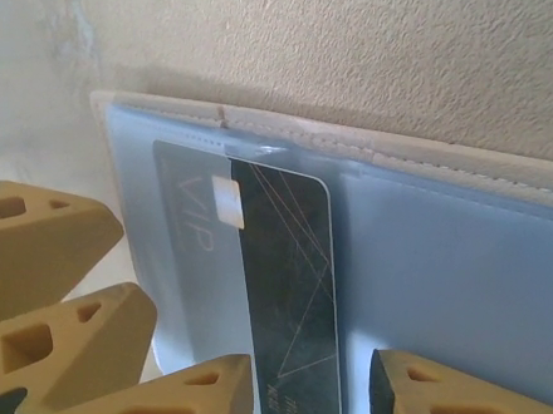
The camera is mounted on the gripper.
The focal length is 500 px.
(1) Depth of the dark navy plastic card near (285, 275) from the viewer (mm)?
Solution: about 106 millimeters
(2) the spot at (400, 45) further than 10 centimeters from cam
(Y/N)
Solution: N
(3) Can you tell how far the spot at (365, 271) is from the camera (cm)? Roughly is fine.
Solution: about 9 centimeters
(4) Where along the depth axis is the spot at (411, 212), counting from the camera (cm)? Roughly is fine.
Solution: about 8 centimeters
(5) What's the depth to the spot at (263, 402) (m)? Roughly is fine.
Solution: about 0.13 meters
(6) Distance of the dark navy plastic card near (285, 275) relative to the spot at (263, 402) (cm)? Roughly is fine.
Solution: about 4 centimeters
